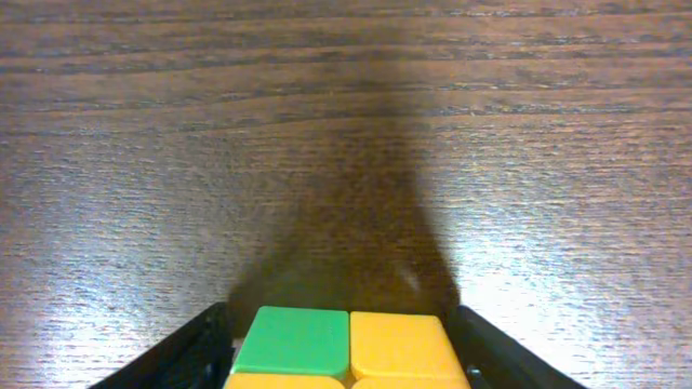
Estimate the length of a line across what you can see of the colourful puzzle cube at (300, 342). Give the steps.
Actual size ~ 2.3 cm
Opposite edges: (245, 339), (348, 345)
Apparent size = sqrt((348 - 245)**2 + (345 - 339)**2) = 103 px
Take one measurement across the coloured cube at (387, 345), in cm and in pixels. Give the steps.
Actual size ~ 2.4 cm
Opposite edges: (352, 345), (452, 347)
Apparent size = sqrt((452 - 352)**2 + (347 - 345)**2) = 100 px
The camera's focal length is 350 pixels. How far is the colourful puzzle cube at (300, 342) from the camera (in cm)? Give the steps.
Depth = focal length * actual size / apparent size = 350 * 2.3 / 103 = 7.8 cm
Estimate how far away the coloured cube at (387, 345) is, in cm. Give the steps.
Depth = focal length * actual size / apparent size = 350 * 2.4 / 100 = 8.4 cm
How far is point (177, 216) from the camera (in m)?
0.09
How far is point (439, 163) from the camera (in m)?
0.09
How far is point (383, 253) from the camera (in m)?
0.09
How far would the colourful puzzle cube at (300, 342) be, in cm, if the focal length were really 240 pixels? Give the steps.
Depth = focal length * actual size / apparent size = 240 * 2.3 / 103 = 5.4 cm
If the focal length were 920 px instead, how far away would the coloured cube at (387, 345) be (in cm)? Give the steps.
Depth = focal length * actual size / apparent size = 920 * 2.4 / 100 = 22.1 cm
